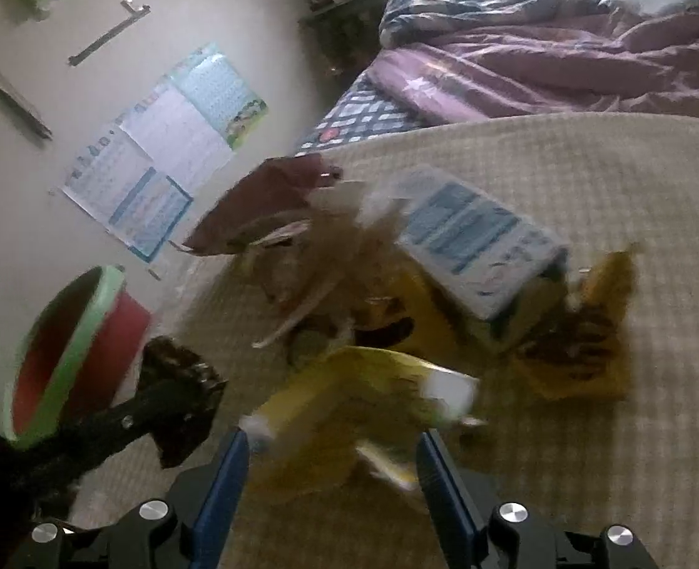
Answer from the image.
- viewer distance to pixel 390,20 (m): 1.374
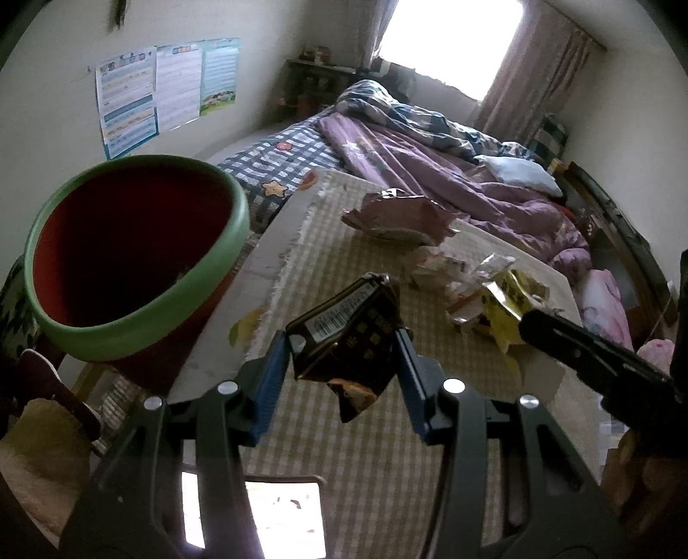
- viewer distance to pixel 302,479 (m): 0.133
